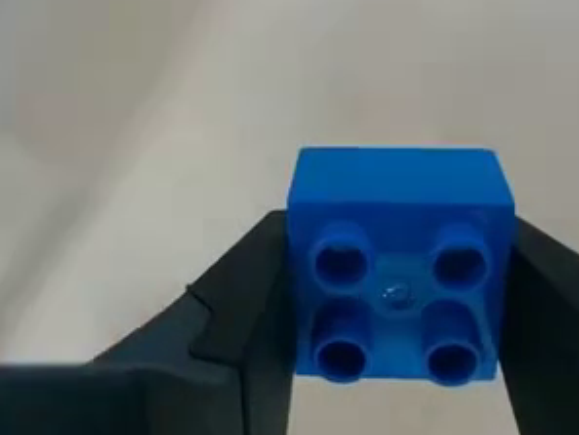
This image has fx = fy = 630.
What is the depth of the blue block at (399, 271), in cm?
9.6
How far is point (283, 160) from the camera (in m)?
0.215
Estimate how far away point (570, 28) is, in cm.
20.1
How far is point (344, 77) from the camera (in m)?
0.208
